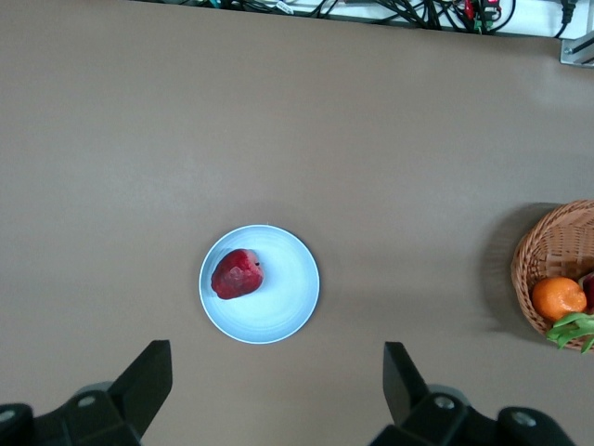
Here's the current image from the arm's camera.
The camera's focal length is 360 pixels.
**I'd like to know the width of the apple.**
7.9 centimeters

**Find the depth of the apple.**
54.3 centimeters

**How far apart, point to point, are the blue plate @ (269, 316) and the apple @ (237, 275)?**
11.2 centimeters

